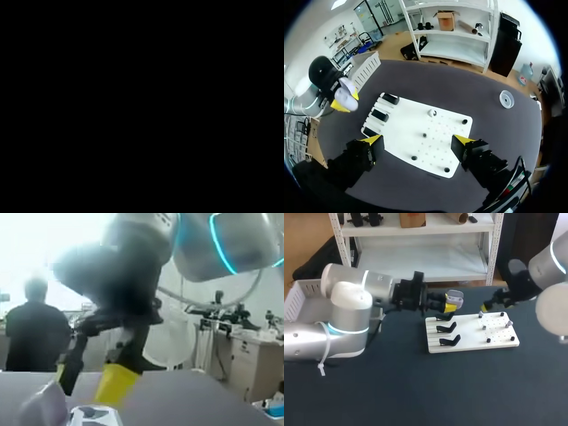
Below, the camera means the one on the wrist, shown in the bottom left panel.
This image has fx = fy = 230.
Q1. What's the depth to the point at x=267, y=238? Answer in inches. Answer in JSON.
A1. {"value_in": 10.8}

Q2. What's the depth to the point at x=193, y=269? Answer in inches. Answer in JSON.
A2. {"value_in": 14.0}

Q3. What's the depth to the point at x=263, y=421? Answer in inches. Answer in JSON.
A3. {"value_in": 16.0}

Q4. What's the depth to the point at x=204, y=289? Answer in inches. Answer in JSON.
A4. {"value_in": 122.5}

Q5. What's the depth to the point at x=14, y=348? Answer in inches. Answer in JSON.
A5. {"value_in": 60.5}

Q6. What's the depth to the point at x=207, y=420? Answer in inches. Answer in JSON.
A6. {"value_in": 16.2}

